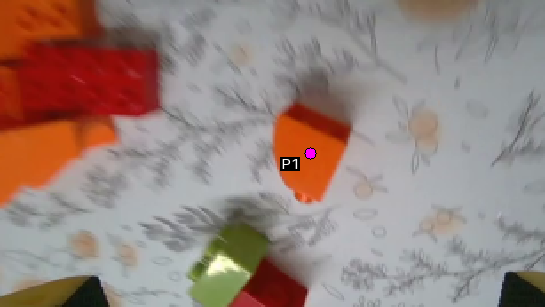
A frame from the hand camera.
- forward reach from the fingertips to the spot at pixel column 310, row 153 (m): 0.09
